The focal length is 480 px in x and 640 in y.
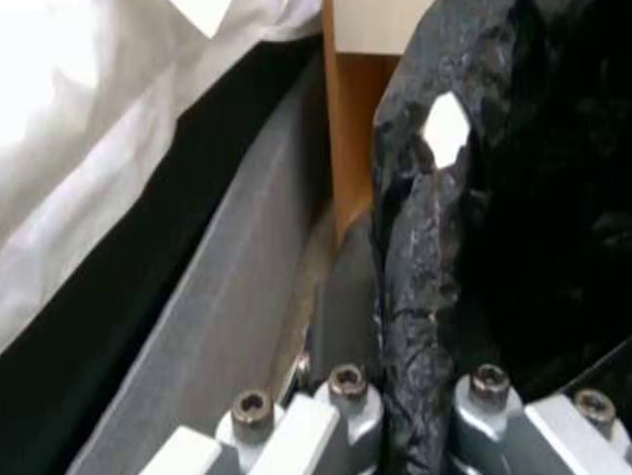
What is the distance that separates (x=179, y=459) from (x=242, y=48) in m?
0.370

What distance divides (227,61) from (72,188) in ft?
0.610

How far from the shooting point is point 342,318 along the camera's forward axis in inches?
4.46

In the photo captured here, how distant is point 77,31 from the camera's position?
0.801ft

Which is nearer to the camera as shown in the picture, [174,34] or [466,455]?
[466,455]

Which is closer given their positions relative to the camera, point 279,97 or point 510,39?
point 510,39

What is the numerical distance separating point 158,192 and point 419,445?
1.270 feet

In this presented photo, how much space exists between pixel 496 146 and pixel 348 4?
472 mm

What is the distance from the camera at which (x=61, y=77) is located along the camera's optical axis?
0.239 m

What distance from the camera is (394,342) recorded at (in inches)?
3.93

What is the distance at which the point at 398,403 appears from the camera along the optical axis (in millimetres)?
95

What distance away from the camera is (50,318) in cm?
32.7

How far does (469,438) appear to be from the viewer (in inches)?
3.56

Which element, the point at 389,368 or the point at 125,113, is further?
the point at 125,113

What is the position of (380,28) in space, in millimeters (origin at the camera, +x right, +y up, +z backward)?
(77, 181, -561)

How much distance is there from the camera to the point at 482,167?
0.387ft

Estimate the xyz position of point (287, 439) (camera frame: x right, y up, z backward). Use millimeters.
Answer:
(-5, -26, -81)

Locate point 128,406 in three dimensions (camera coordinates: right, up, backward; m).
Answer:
(-0.152, -0.104, -0.395)

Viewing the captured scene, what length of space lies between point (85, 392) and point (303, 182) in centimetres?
44.7

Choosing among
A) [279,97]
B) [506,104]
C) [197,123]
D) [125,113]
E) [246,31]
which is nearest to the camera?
[506,104]

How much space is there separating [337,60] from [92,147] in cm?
38.6

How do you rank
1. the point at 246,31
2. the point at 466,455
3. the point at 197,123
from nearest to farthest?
the point at 466,455 → the point at 246,31 → the point at 197,123

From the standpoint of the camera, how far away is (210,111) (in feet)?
1.696
